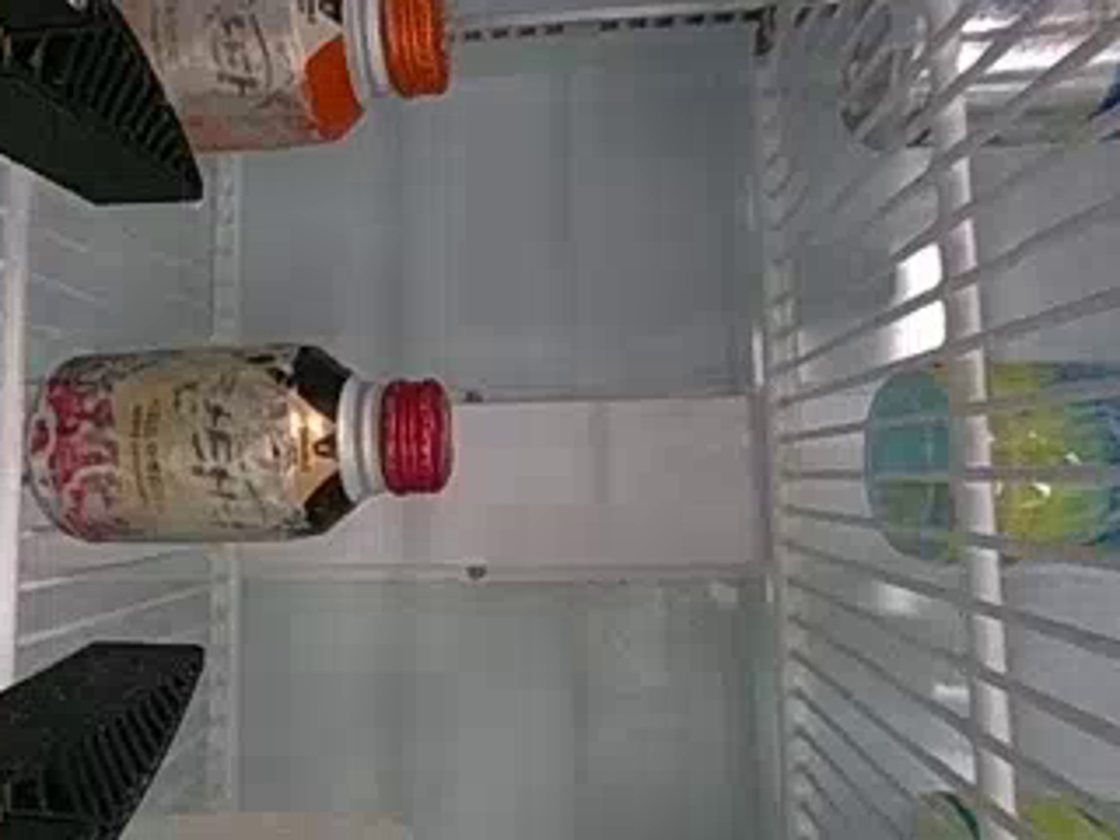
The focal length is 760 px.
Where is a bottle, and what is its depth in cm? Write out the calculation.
Pixel: (229, 446)
Endpoints: (29, 444), (449, 444)
Size in the image = 449 - 29 = 420 px
Physical size ≈ 12.9 cm
Depth = focal length * physical size / size in the image = 760 * 12.9 / 420 = 23.3 cm
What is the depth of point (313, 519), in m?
0.237
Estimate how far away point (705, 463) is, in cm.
38.1
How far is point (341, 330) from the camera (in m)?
0.411
